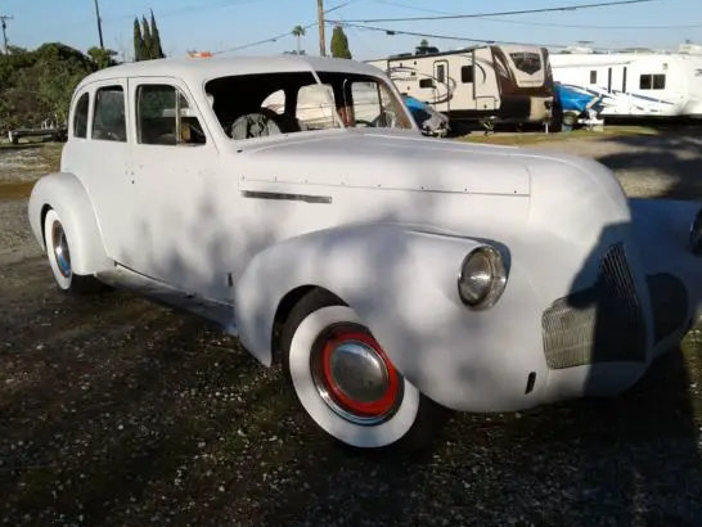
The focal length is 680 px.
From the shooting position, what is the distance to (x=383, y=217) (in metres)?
3.27

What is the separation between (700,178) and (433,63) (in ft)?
47.1

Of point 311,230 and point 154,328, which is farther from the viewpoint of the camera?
point 154,328

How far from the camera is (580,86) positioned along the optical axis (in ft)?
87.6

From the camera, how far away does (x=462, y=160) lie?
3281 millimetres

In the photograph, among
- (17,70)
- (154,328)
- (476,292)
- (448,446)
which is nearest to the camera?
(476,292)

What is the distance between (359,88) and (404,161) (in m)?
1.62

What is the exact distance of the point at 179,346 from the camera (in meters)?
4.50

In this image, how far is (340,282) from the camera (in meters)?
2.86

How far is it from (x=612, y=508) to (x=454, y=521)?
2.03 ft

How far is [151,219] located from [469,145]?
7.12 ft

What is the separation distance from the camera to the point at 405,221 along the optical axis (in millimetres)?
3187

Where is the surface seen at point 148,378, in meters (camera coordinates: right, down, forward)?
(-1.19, 0.68, 4.02)

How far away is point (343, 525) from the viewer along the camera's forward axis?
2.61m

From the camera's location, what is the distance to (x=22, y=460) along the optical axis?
3142mm

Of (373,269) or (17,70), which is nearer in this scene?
(373,269)

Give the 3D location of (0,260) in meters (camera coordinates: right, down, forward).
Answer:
(-3.67, -0.03, 7.18)

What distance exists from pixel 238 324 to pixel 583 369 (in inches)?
64.2

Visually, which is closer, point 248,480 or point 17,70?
point 248,480

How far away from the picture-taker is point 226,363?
13.8 feet

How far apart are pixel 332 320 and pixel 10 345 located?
276cm

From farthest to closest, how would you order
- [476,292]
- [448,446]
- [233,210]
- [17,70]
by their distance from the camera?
[17,70]
[233,210]
[448,446]
[476,292]

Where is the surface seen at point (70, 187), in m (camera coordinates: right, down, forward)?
(-2.17, -0.59, 5.31)
